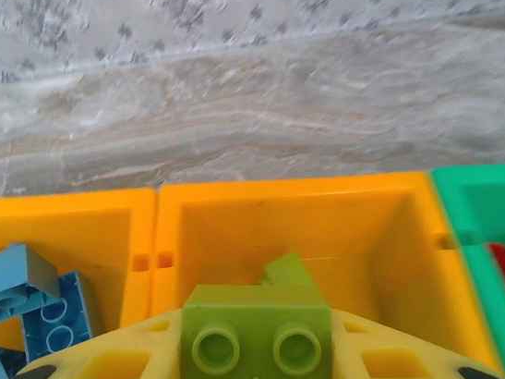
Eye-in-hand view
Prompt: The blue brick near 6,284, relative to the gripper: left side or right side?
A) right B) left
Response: B)

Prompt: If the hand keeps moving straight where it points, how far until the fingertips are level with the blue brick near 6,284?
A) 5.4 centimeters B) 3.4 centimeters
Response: A)

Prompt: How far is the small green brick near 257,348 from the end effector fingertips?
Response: 1.7 centimeters

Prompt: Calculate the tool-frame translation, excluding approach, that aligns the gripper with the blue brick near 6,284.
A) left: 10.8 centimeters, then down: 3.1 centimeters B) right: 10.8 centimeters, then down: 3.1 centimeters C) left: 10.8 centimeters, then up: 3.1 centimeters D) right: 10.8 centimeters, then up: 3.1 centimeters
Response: A)

